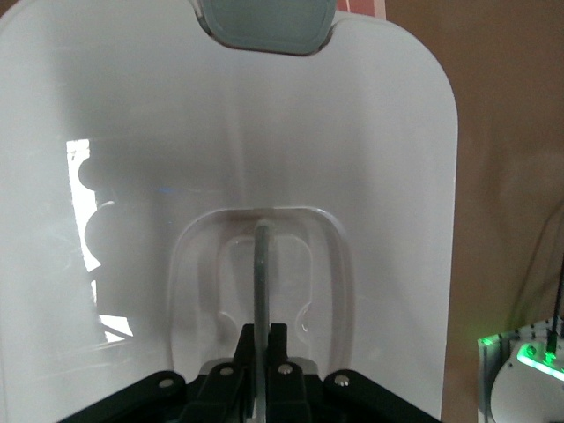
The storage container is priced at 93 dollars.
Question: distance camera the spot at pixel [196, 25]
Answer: 185 mm

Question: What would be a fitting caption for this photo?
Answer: A black gripper hovers over a glossy white plastic surface with rounded corners on a brown background.

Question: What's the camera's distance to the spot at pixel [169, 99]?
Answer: 189 mm

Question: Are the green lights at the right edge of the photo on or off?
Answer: On, glowing green

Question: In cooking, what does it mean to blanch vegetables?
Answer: Blanching means briefly boiling vegetables and then cooling them quickly in ice water.

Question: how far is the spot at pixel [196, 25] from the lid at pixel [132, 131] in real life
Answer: 67 mm

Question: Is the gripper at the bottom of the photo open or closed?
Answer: Closed, or nearly so

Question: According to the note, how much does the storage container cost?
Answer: The storage container costs 93 dollars.

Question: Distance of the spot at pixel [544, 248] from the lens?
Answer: 596 mm

